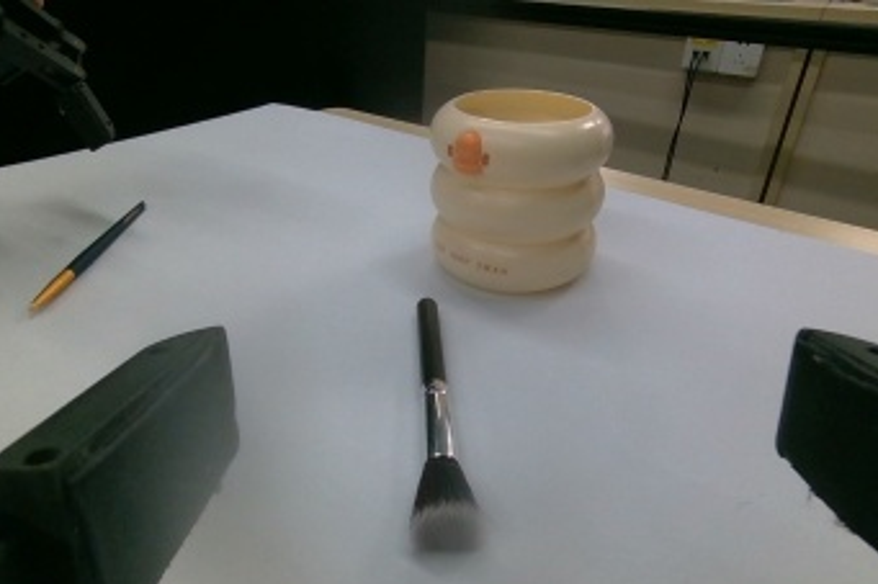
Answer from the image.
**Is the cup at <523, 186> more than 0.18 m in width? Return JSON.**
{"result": false}

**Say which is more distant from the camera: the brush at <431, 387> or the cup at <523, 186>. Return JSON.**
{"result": "cup"}

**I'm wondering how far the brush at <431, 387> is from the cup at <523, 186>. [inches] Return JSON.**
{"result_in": 4.6}

